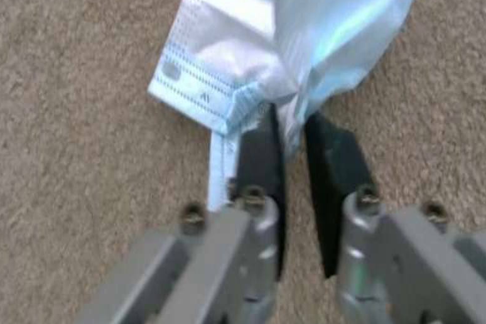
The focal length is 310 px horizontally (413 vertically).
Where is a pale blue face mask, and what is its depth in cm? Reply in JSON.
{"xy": [251, 31], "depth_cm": 11.7}
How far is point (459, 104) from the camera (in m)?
0.14
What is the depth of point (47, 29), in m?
0.14
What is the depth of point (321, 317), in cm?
14.2
